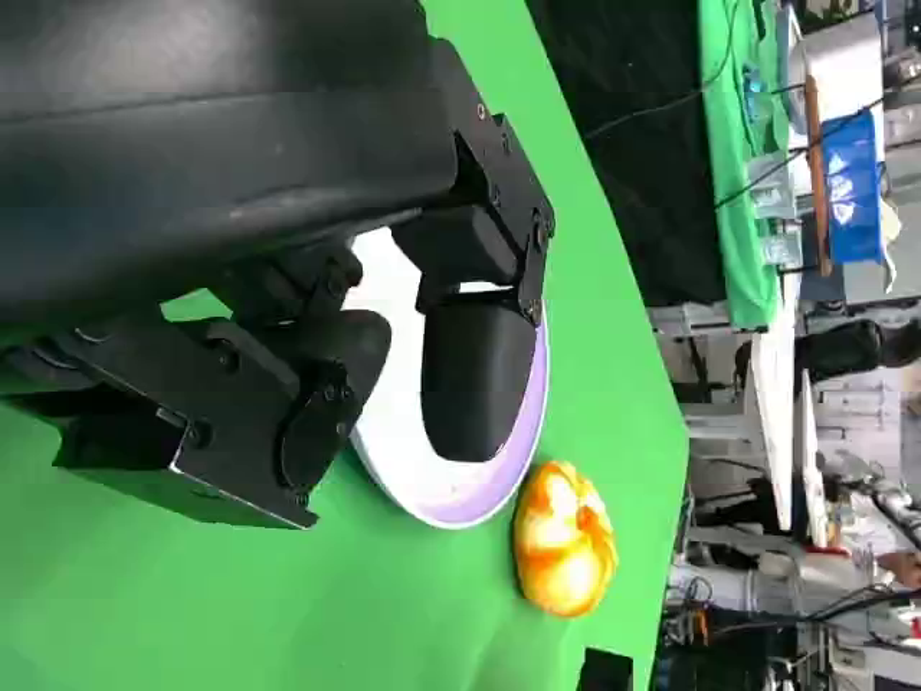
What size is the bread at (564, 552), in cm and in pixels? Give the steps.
True size ≈ 10.5 cm
Opposite edges: (564, 461), (564, 616)
Size in pixels = 616 − 461 = 155 px
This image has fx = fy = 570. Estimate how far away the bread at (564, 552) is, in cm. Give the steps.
Distance from the camera = focal length × true size ÷ size in pixels = 570 × 10.5 ÷ 155 = 38.6 cm
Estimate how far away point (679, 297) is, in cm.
107.2
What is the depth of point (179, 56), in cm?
5.4
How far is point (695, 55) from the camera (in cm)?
76.5
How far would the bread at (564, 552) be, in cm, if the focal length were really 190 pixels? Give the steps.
Distance from the camera = focal length × true size ÷ size in pixels = 190 × 10.5 ÷ 155 = 12.9 cm
